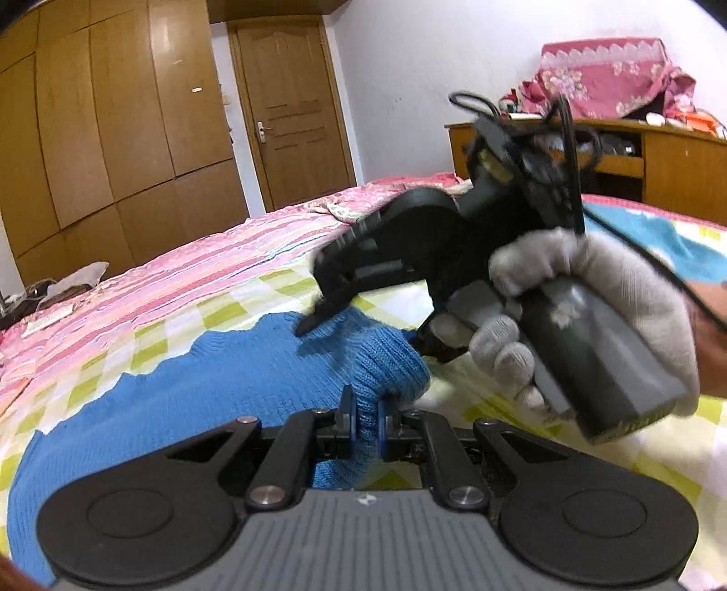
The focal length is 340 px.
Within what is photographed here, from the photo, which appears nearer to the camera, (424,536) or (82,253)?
(424,536)

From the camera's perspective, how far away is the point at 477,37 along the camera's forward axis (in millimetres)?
1423

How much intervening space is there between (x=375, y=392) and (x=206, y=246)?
0.950 m

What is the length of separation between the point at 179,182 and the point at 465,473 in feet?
7.525

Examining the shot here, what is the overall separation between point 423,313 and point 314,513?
29.3 centimetres

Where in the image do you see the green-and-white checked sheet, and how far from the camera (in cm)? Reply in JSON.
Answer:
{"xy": [395, 304], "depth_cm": 36.7}

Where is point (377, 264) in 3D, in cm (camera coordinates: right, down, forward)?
(0.7, -3.4, 21.9)

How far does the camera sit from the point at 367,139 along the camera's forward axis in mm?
2696

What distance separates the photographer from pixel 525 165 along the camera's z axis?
149 millimetres

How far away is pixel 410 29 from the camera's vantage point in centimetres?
173.9

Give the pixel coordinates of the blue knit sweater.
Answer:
[218, 390]

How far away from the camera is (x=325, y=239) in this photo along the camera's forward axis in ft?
2.251

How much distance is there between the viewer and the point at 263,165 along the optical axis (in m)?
2.538

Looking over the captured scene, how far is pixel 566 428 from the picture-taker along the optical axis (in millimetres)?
186

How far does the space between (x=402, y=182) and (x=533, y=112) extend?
0.662 metres

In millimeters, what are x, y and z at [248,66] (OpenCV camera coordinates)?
(-989, -2085, 2135)

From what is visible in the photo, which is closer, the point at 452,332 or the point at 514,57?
the point at 452,332

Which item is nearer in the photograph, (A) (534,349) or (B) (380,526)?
(B) (380,526)

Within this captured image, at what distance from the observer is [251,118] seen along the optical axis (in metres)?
2.328
